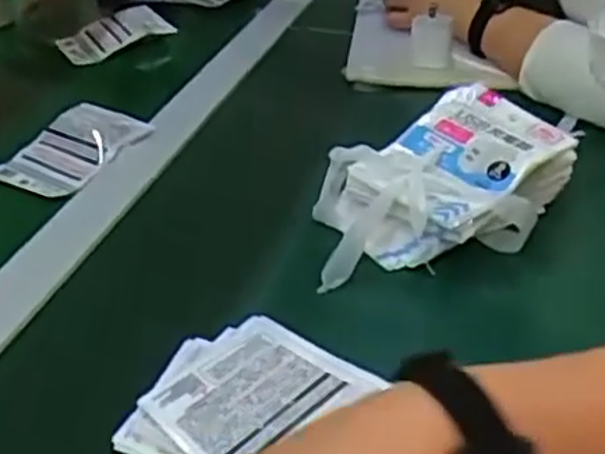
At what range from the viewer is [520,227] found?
24.15 inches

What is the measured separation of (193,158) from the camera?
42.68 inches

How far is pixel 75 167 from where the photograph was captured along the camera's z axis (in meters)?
0.744

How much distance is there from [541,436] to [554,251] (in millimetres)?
438

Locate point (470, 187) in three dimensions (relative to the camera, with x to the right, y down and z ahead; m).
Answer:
(0.119, -0.029, 0.619)

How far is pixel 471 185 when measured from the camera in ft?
2.037

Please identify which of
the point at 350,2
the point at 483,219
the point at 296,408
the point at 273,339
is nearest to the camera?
the point at 296,408

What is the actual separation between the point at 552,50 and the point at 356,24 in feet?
0.889

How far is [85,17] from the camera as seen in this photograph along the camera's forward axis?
1.070 metres

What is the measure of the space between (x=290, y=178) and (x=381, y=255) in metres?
0.502

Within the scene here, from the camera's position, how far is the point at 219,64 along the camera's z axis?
3.438ft

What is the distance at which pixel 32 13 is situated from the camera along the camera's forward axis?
107.6cm

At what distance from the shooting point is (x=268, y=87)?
994 millimetres

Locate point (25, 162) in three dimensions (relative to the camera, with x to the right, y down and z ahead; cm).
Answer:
(-25.0, -5.9, 76.0)

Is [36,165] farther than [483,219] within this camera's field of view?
Yes

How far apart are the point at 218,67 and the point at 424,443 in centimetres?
78.4

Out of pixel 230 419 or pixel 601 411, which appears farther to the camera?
pixel 230 419

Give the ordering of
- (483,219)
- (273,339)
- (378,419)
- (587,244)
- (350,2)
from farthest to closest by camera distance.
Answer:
1. (350,2)
2. (587,244)
3. (483,219)
4. (273,339)
5. (378,419)

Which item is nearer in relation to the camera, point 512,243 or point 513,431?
point 513,431

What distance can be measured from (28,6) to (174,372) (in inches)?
28.69

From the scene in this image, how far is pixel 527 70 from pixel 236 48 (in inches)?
15.26

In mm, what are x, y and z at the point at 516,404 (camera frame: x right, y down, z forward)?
(83, 69, 344)

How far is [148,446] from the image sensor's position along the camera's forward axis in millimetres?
469
